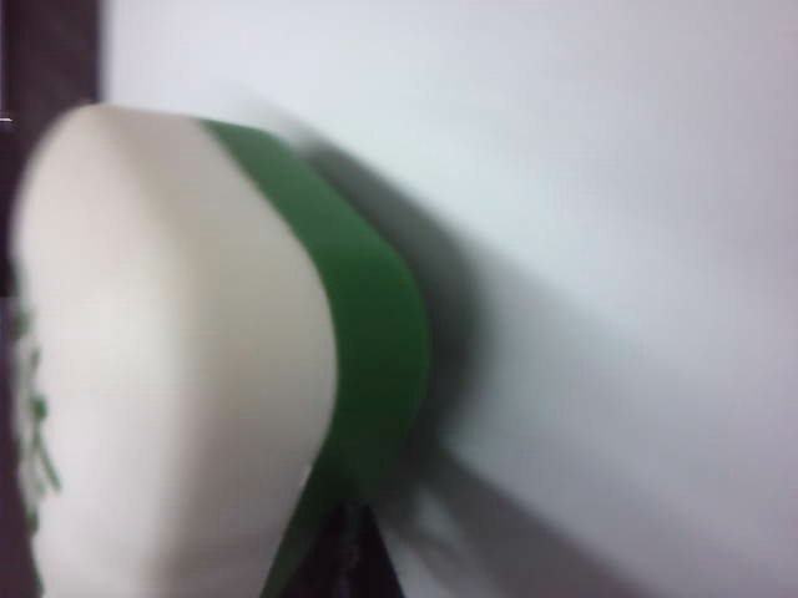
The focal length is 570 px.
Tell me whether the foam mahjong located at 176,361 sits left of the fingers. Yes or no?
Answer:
Yes
